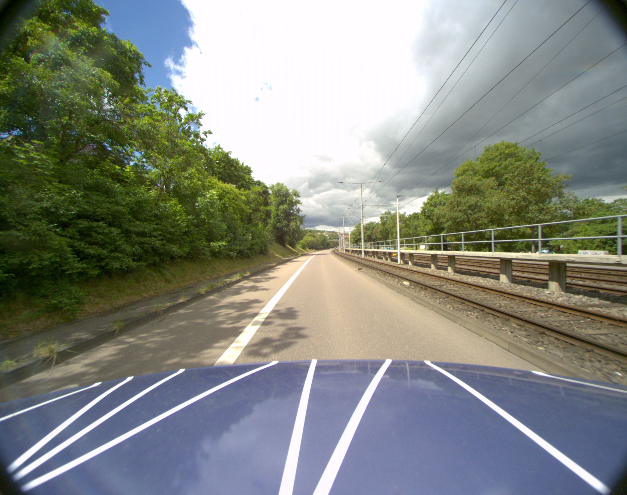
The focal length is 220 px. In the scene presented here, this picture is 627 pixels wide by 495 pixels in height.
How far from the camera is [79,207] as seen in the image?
17.8 ft

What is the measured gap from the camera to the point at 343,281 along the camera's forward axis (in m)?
10.4

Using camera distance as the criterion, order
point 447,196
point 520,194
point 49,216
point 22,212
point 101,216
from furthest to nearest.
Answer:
point 447,196, point 520,194, point 101,216, point 49,216, point 22,212

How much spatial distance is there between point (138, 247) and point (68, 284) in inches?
100

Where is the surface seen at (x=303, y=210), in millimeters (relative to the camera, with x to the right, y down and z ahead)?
(-2529, -8866, 49399)

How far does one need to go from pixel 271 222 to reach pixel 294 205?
7200 millimetres

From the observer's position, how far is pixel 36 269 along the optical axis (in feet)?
14.5

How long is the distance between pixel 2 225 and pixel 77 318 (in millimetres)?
2126

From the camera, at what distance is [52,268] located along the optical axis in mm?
4447

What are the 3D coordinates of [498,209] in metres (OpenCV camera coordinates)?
(16.96, -3.75, 20.27)

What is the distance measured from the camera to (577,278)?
9032mm

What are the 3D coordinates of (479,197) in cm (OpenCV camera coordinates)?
(1829, -581, 2452)

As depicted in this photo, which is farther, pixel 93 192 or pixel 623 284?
pixel 623 284

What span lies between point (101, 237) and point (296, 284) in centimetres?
665

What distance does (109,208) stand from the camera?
23.4 ft

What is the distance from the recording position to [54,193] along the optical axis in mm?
5521

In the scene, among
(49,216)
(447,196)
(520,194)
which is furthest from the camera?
(447,196)

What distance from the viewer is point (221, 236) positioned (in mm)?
14790

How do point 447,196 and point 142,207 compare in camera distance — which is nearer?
point 142,207

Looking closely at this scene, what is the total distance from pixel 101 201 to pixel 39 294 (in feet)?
11.6

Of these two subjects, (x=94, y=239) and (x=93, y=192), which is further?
(x=93, y=192)

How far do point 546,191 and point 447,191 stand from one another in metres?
15.6

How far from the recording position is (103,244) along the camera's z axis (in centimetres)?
612
